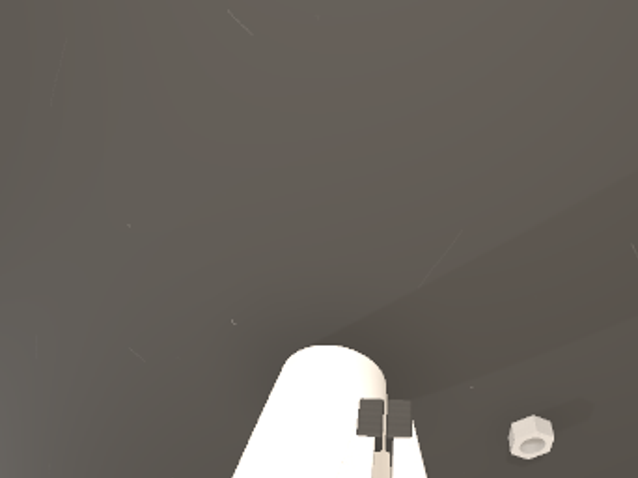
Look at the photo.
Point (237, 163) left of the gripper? Yes.
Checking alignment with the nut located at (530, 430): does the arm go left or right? Going by the photo, right.
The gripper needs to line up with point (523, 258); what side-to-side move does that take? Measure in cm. 4.7 centimeters to the right.
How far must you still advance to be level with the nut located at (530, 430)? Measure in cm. 3.9 centimeters.
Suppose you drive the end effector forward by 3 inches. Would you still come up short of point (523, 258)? No.
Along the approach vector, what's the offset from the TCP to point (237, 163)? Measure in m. 0.047 meters more.
